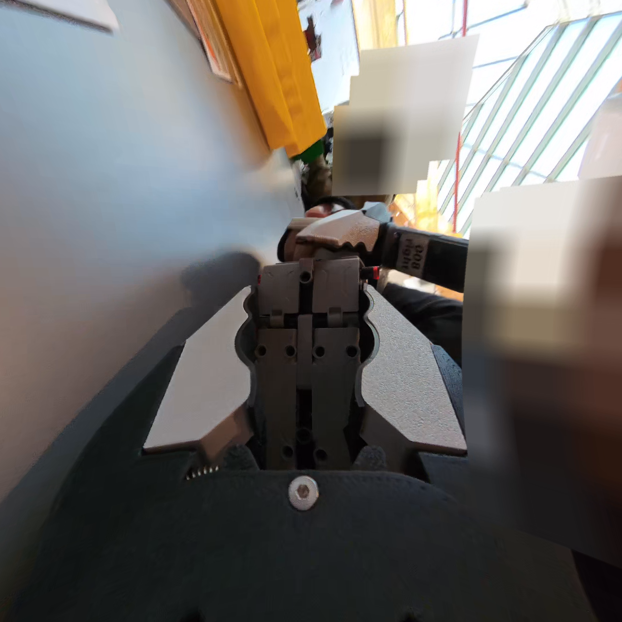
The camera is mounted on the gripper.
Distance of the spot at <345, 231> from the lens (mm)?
Roughly 159 mm.

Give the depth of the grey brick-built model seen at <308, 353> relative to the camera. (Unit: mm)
Estimated at 124 mm.

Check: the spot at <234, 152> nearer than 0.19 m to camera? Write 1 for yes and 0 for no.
0

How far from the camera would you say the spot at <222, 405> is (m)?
The spot at <222, 405> sits about 0.071 m away.

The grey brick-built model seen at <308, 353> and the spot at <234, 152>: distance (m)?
Best guess: 0.242 m.

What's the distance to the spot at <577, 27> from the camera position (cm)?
It's about 451.1 cm away.

